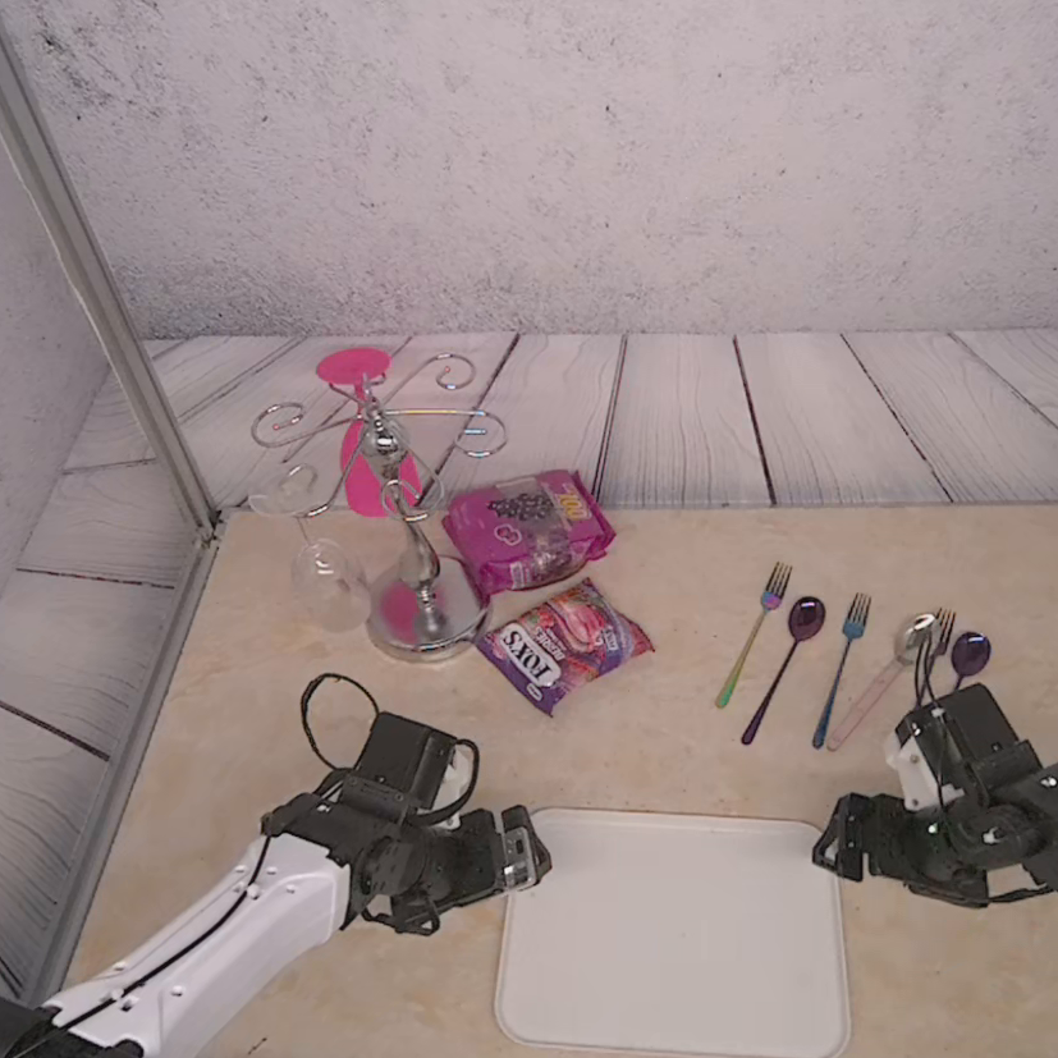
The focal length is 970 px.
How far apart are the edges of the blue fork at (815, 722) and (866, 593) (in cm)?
18.2
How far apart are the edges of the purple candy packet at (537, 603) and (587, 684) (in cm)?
11.3
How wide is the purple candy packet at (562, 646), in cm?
14.3
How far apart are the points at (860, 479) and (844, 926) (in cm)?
58.7
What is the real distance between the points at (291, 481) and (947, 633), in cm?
72.8
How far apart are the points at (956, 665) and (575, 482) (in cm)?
49.5
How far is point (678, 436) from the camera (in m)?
1.18
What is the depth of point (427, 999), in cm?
84.9
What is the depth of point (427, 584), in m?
1.08
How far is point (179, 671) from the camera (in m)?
1.09
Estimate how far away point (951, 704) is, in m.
0.68
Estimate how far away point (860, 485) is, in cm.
125.1
